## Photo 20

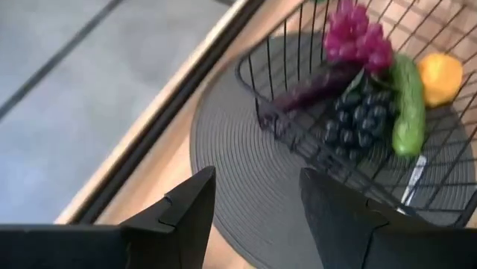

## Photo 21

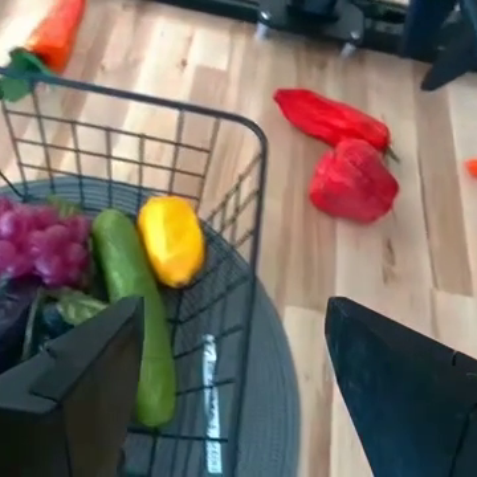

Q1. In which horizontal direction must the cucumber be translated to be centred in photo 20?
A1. left

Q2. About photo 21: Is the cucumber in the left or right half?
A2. left

